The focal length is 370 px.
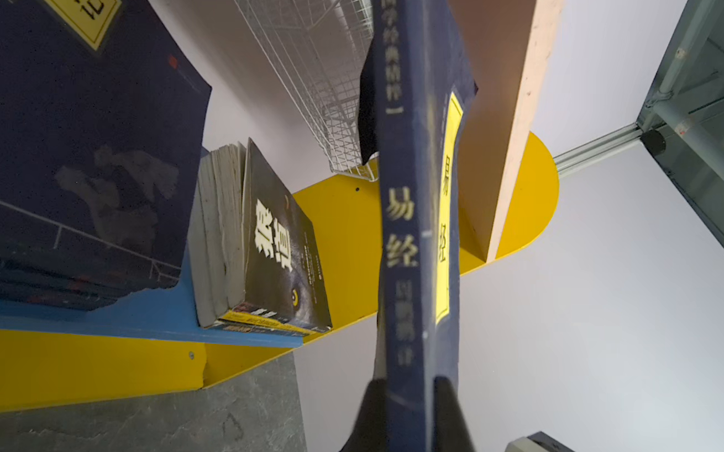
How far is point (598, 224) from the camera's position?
2.663 feet

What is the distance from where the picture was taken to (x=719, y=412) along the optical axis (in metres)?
0.647

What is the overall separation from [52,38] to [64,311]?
0.429 feet

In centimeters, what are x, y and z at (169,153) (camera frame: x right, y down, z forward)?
(-10.9, -4.0, 22.4)

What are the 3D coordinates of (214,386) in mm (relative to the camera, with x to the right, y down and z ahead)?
(-190, 193, 534)

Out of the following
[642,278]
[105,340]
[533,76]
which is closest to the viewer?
[533,76]

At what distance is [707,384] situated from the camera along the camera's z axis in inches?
26.15

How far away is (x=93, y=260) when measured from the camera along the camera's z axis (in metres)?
0.177

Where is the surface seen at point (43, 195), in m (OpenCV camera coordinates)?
(-0.122, -0.012, 0.159)

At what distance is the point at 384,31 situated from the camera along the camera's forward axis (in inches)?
2.54

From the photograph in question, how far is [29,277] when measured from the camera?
0.180m

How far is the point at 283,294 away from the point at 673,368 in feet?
2.523

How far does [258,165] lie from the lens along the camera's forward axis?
37.6cm

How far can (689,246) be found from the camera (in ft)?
2.465

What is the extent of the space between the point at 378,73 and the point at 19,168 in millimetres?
154

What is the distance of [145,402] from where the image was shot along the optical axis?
0.439 meters

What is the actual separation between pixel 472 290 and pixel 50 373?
0.693 m

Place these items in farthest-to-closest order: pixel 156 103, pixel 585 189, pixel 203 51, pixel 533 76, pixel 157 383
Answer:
1. pixel 585 189
2. pixel 203 51
3. pixel 157 383
4. pixel 156 103
5. pixel 533 76

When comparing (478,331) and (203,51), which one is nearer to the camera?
(203,51)

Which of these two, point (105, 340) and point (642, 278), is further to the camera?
point (642, 278)

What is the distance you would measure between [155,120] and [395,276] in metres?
0.200

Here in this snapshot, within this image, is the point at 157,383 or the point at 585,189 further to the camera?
the point at 585,189

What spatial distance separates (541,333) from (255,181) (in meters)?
0.669
